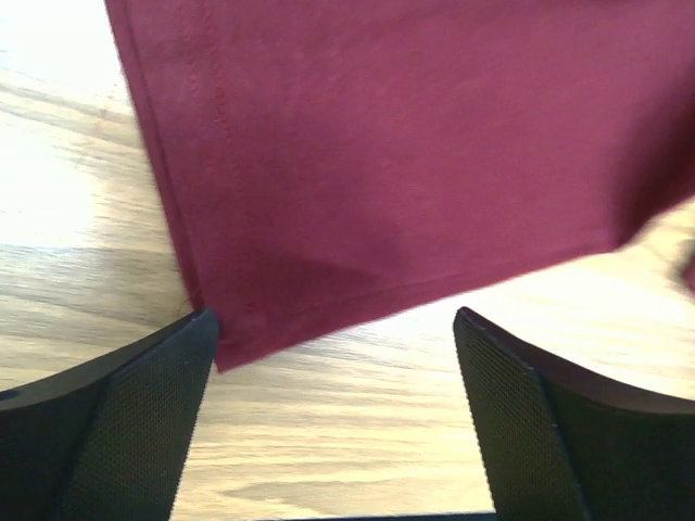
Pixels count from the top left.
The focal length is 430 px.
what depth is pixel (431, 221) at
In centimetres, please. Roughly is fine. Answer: Around 17 centimetres.
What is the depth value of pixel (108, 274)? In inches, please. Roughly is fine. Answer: Around 6 inches.
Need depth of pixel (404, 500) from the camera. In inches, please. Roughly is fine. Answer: Around 9 inches.
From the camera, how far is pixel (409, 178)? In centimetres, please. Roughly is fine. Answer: Around 16 centimetres.
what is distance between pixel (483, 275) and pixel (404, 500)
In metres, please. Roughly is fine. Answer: Around 0.13 metres.
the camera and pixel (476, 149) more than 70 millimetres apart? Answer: Yes.
